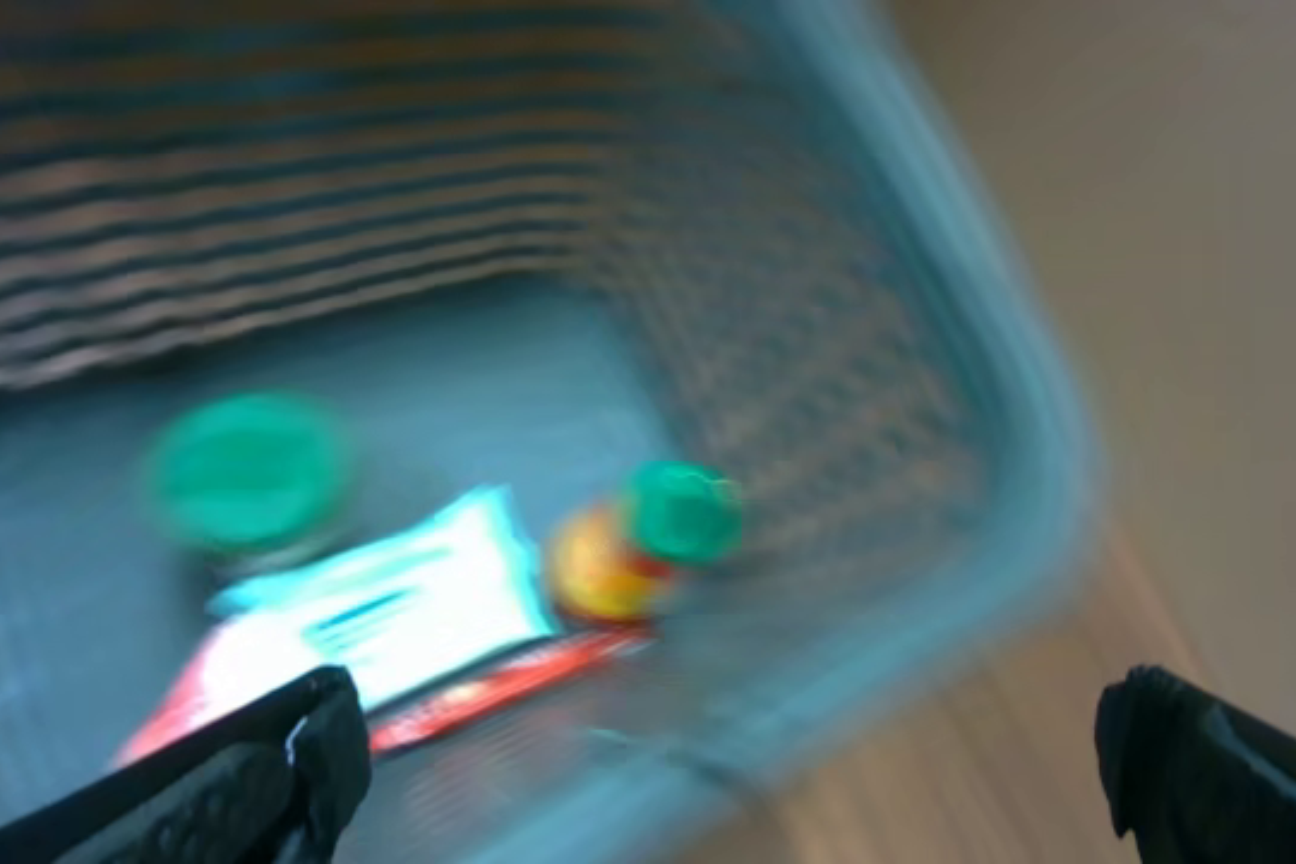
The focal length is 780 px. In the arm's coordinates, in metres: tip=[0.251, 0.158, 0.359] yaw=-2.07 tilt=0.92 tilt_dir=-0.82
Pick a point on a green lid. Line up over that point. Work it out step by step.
Green lid: pixel (248, 469)
Where the gripper would land: (477, 749)
Gap right in the picture ≈ -0.116 m
Gap up in the picture ≈ 0.111 m
Picture right, in the arm's axes = (cos(yaw), sin(yaw)) = (cos(-2.07), sin(-2.07)) = (-0.479, -0.878)
Picture up, in the arm's axes = (-sin(yaw), cos(yaw)) = (0.878, -0.479)
Move = gap right · picture right + gap up · picture up = -0.116 · (-0.479, -0.878) + 0.111 · (0.878, -0.479) = (0.153, 0.049) m
Target = tip + move = (0.251, 0.158) + (0.153, 0.049) = (0.404, 0.207) m
Length of the move = √(0.153² + 0.049²) = 0.161 m
Lined up already (within 0.02 m)? 0.161 ≥ 0.02, so no
